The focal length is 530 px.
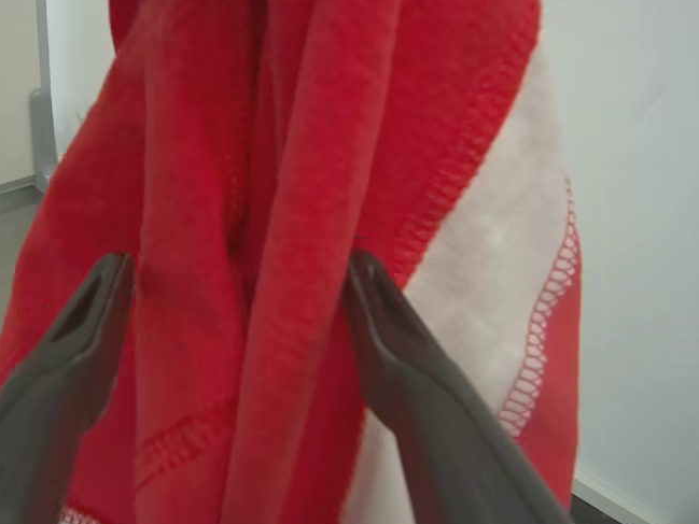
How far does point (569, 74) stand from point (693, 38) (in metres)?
0.094

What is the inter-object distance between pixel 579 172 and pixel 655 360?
203 mm

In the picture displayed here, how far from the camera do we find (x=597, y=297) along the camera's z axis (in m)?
0.570

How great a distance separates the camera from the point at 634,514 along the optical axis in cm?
62.3

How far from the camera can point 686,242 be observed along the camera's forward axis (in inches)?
20.22

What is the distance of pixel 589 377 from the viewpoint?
0.605m

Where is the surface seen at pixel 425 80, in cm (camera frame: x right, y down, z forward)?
(1.5, -3.5, 10.4)

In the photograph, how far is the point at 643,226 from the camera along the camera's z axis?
52.8 cm

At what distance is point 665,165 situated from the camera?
501mm

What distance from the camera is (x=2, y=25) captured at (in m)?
0.637

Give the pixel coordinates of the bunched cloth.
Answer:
[301, 94]

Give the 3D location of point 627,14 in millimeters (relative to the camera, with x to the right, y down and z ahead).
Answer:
(235, -211, 475)

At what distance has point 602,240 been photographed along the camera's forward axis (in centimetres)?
54.9

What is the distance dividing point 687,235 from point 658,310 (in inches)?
3.10

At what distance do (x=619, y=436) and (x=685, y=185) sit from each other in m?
0.280
